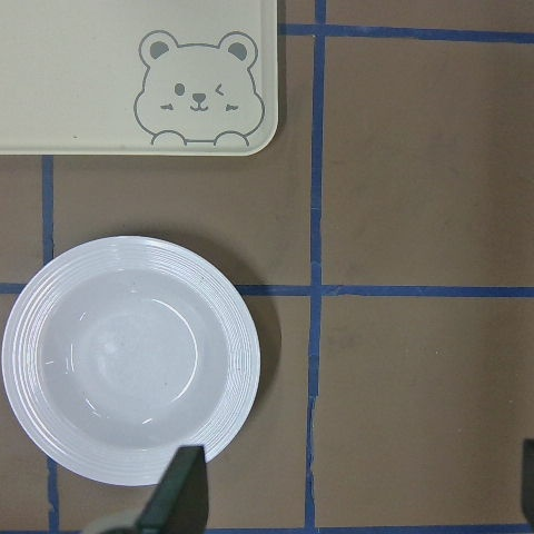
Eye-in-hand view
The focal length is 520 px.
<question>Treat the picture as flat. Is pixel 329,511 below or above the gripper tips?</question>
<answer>Below.</answer>
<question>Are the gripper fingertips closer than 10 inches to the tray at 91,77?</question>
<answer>No.</answer>
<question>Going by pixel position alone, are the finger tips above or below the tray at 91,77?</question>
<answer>Below.</answer>
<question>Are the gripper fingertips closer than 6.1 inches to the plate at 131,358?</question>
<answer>No.</answer>
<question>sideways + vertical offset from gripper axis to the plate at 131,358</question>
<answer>7.5 inches to the left, then 2.5 inches down.</answer>
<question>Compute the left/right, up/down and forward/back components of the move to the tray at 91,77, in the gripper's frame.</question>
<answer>8.6 inches to the left, then 7.6 inches up, then 12.8 inches forward.</answer>
